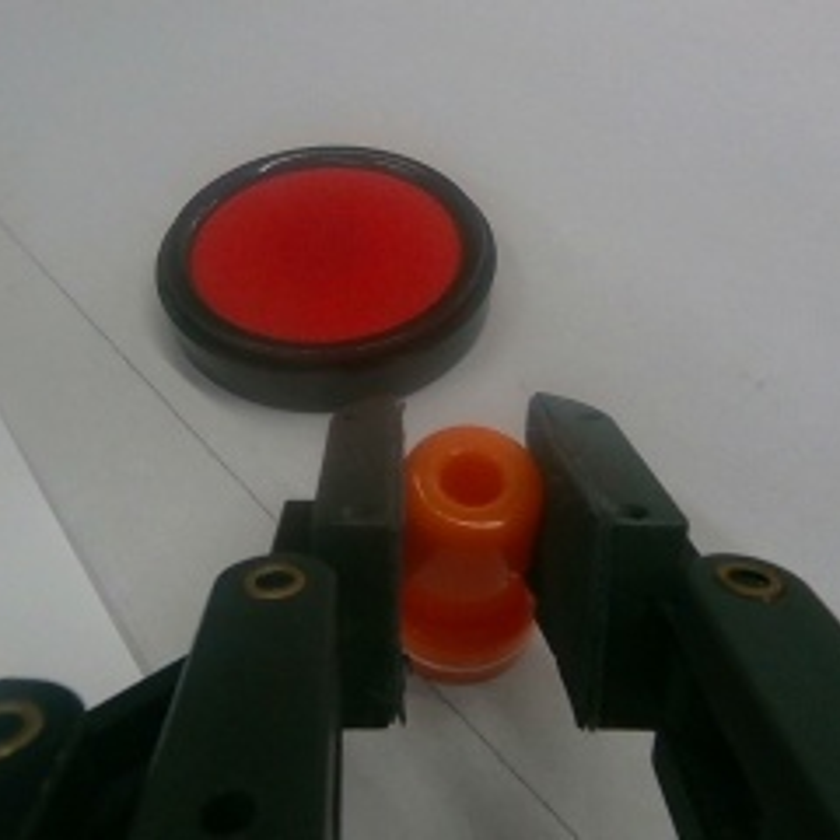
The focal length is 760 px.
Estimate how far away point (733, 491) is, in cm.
13.1
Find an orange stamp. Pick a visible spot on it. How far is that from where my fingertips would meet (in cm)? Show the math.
Where the fingertips would meet: at (457, 477), depth ≈ 11.2 cm
Orange stamp: at (463, 544), depth ≈ 8.8 cm
Ahead = object depth - fingertip depth = 8.8 - 11.2 = -2.4 cm
Right of the fingertips ≈ -0.1 cm
Down from the fingertips ≈ 0.6 cm
Distance = sqrt(ahead^2 + right^2 + down^2) = sqrt((-2.4)^2 + (-0.1)^2 + 0.6^2) = 2.5 cm
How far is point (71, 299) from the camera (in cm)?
16.4
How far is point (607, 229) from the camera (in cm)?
17.5
